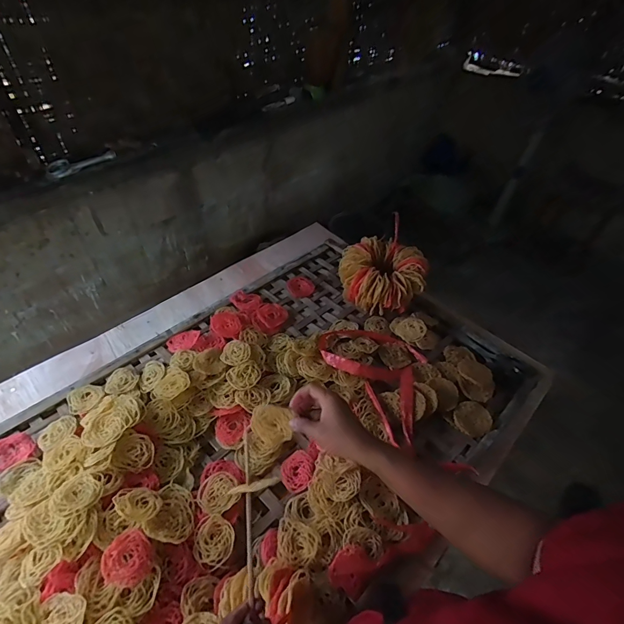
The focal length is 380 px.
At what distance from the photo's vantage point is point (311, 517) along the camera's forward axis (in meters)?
0.595

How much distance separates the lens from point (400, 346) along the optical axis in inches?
32.16

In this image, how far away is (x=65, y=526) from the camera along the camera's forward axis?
1.705 ft

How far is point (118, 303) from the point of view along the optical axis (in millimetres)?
1371

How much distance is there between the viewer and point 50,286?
3.804ft

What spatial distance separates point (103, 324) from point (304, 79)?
1.216m

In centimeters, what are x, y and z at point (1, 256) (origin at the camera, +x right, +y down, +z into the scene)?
(-84.0, -15.0, 101.8)

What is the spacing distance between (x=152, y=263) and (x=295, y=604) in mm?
1166

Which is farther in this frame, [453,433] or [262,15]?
[262,15]

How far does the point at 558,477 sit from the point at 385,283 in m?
1.105

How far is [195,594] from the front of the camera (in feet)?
1.698

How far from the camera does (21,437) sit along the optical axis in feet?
2.118

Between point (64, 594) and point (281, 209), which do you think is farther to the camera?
point (281, 209)

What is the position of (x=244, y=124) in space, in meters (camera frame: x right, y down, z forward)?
(-0.254, -0.700, 1.408)

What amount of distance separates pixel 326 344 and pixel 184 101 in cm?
95.3

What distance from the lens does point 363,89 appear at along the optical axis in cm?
171.5

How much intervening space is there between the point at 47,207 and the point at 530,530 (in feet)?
4.218

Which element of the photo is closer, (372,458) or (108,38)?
(372,458)

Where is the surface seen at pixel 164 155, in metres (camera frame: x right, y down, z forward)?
(-0.482, -0.510, 1.228)

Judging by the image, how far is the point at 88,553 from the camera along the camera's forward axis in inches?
20.37

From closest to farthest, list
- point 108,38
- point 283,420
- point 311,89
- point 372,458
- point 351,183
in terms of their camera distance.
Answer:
point 372,458 → point 283,420 → point 108,38 → point 311,89 → point 351,183

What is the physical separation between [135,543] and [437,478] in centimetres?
42.4

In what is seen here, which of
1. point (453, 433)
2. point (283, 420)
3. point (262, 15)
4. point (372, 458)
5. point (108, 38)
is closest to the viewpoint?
point (372, 458)
